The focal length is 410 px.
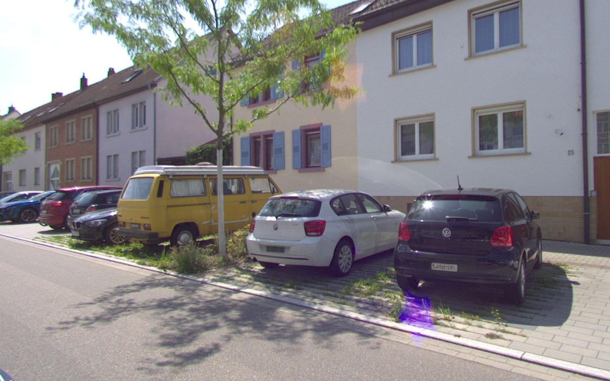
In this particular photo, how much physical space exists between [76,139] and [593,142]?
3333 cm

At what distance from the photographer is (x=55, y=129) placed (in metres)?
35.9

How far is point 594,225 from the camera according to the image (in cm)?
951

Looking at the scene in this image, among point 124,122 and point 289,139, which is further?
point 124,122

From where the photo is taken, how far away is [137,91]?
25.3 meters

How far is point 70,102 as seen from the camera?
126 ft

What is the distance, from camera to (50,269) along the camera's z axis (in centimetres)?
832

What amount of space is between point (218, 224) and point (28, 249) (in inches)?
207

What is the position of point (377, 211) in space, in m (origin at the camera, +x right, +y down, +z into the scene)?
(1.46, 0.41, 8.11)

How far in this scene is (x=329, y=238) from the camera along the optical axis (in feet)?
21.4

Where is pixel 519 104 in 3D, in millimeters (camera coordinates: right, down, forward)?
(5832, -2280, 10767)

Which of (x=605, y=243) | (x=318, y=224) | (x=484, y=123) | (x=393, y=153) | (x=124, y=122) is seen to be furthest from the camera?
(x=124, y=122)

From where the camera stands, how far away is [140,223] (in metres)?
9.68

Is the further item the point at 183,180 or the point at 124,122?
the point at 124,122

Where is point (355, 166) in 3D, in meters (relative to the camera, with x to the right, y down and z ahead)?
(1.84, -0.83, 14.62)

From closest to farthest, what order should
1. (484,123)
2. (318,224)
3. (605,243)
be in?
(318,224) → (605,243) → (484,123)

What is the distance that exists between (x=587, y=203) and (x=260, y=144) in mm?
13109

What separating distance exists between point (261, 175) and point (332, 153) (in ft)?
13.9

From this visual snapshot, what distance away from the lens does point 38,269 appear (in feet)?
27.3

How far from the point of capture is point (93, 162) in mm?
30078

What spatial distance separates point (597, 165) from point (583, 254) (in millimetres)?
2601

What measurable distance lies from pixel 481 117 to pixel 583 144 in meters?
2.97

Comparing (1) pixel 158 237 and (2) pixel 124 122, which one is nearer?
(1) pixel 158 237
